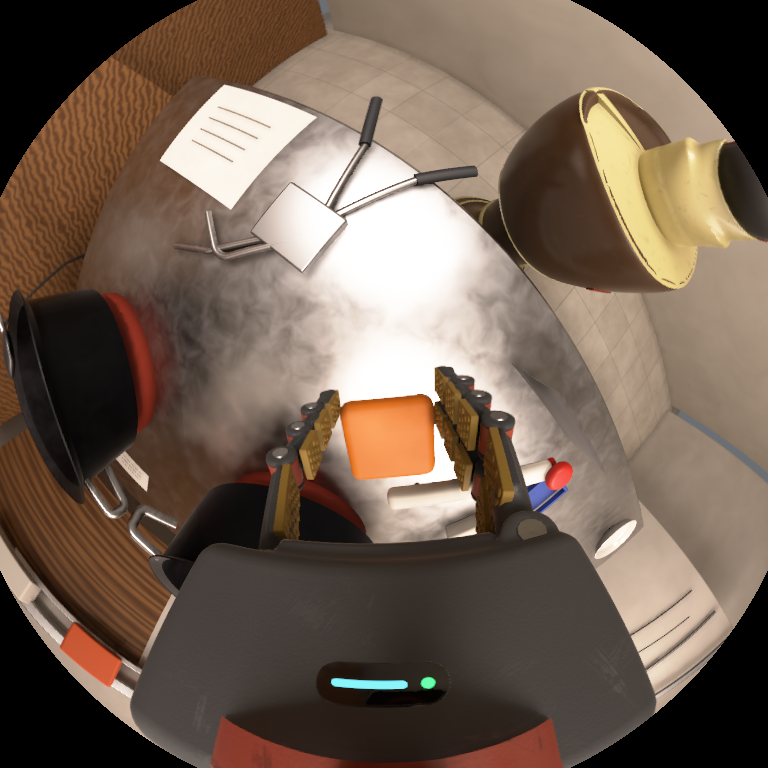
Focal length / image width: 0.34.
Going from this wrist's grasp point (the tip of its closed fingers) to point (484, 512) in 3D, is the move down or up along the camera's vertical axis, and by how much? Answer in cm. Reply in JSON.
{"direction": "down", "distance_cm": 3.2}

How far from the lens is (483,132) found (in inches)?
34.96

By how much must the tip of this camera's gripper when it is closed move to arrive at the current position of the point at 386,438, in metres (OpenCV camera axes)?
(0.000, 0.023, 0.018)

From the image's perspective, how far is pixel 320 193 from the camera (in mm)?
368

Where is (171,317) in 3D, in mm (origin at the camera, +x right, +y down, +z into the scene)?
(-491, -154, 439)

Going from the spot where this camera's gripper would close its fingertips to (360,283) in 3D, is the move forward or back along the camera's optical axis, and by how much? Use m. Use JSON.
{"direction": "forward", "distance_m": 0.260}

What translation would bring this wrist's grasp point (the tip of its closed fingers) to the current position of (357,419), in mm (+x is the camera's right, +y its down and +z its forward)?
(-21, 8, 13)

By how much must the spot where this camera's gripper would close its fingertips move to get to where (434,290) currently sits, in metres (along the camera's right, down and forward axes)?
(0.088, -0.183, 0.263)

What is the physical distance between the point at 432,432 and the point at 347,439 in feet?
0.209

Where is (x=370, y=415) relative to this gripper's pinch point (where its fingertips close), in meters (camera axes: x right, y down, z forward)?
(-0.012, 0.005, 0.012)

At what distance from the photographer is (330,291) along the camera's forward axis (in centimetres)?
43.2

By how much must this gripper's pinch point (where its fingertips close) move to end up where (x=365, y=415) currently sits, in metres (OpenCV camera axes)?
(-0.015, 0.005, 0.012)

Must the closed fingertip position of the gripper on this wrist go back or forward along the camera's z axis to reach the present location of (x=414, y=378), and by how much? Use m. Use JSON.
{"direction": "forward", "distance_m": 0.318}

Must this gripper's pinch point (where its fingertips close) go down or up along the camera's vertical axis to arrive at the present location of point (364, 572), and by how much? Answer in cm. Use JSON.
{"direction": "down", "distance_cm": 1.9}

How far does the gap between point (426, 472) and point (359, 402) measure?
0.260 ft

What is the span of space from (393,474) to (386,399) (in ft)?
0.207

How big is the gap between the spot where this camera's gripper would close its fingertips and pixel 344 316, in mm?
320

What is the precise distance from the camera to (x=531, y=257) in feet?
1.435

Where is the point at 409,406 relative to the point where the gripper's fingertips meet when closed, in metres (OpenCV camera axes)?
(0.016, -0.001, 0.011)

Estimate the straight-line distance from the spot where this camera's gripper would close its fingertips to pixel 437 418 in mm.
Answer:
36
